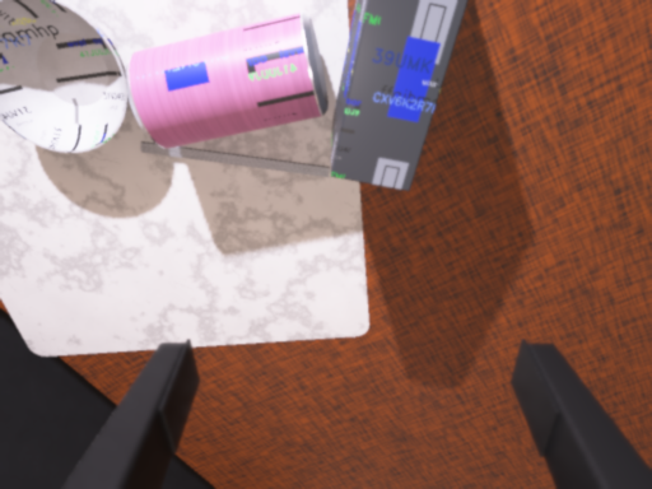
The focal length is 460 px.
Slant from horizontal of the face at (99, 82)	0 degrees
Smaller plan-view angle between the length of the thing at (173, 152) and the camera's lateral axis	8 degrees
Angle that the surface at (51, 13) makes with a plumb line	44 degrees
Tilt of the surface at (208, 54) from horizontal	46 degrees
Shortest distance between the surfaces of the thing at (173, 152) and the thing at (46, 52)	3 cm
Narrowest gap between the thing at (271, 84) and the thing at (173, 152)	2 cm
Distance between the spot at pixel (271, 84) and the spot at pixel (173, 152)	13 cm
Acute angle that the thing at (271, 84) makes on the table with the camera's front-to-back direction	76 degrees
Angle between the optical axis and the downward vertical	30 degrees
